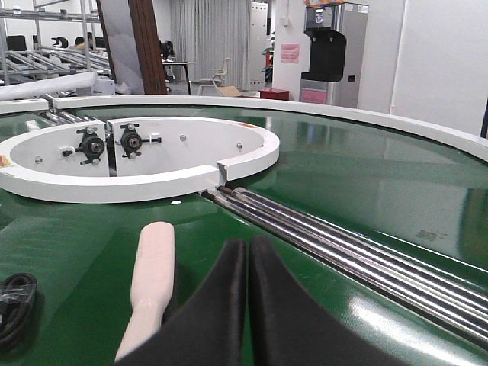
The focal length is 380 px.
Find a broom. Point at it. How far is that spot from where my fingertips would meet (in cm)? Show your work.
Where the fingertips would meet: pixel (244, 264), depth ≈ 12.0 cm
Broom: pixel (152, 274), depth ≈ 33.8 cm
Ahead = object depth - fingertip depth = 33.8 - 12.0 = 21.8 cm
Right of the fingertips ≈ -8.3 cm
Down from the fingertips ≈ 6.3 cm
Straight-line distance = sqrt(ahead^2 + right^2 + down^2) = sqrt(21.8^2 + (-8.3)^2 + 6.3^2) = 24.2 cm
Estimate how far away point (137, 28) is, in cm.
193.2
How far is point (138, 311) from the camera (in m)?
0.28
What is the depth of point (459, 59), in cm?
295.5
